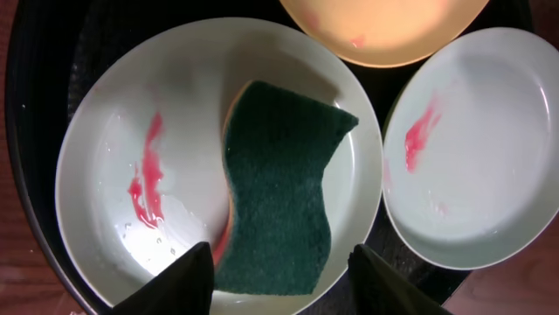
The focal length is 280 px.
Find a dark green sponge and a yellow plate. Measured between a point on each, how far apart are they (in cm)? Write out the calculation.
Dark green sponge: at (286, 130), depth ≈ 14.9 cm
Yellow plate: at (381, 33), depth ≈ 18.8 cm
Gap in the image plane ≈ 9.4 cm
Depth gap = 18.8 - 14.9 = 3.9 cm
Total distance = √(gap in the image plane² + depth gap²) = √(9.4² + 3.9²) = 10.2 cm
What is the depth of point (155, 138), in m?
0.16
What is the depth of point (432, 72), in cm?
20.4
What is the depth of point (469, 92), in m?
0.22
